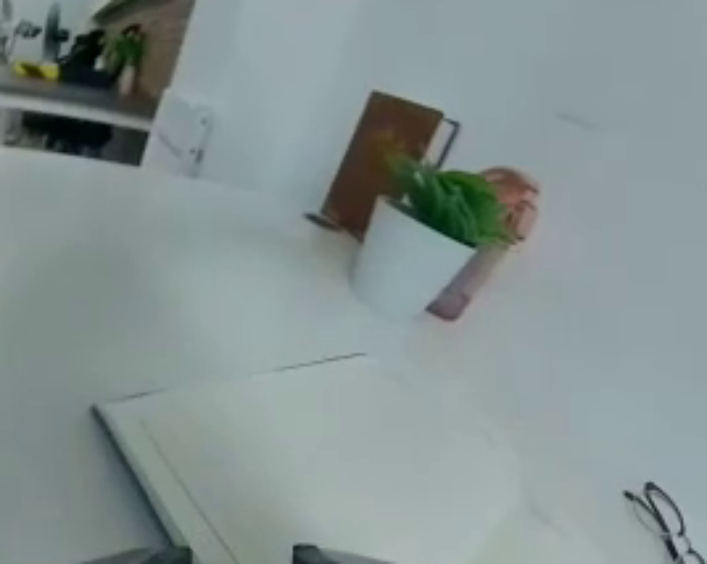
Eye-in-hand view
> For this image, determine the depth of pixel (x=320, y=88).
85.1 centimeters
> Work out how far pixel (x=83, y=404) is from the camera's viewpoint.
15.1 centimeters
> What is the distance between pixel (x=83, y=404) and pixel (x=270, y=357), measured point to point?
13.2 centimeters
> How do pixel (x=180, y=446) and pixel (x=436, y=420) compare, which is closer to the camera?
Pixel (x=180, y=446)
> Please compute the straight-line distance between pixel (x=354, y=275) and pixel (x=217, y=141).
56.6 centimeters
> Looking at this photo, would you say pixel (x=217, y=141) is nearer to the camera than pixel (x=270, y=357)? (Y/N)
N
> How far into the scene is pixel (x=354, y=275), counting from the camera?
43.5 centimeters
